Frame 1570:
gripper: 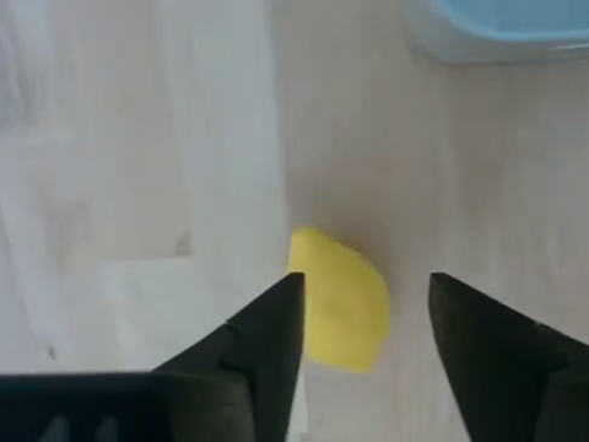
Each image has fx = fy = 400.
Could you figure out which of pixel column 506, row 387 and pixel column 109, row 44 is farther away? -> Pixel column 109, row 44.
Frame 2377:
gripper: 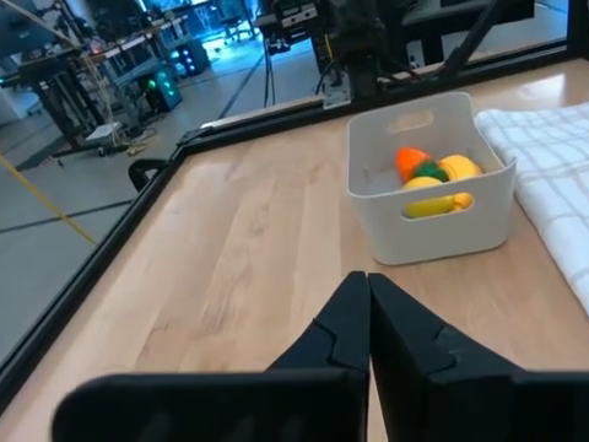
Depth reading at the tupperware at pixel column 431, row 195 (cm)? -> About 29.9 centimeters.
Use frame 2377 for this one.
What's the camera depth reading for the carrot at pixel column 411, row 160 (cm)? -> About 43.2 centimeters.
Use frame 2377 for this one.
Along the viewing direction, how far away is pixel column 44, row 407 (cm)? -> About 35.6 centimeters.
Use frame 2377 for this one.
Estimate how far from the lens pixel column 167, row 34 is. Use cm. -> About 429.9 centimeters.
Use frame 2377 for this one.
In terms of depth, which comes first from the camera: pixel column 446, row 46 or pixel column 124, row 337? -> Pixel column 124, row 337.
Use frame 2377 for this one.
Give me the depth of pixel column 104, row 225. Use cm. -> About 250.8 centimeters.
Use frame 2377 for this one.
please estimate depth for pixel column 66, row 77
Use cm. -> About 364.0 centimeters.
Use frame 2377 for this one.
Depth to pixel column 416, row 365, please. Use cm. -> About 6.2 centimeters.
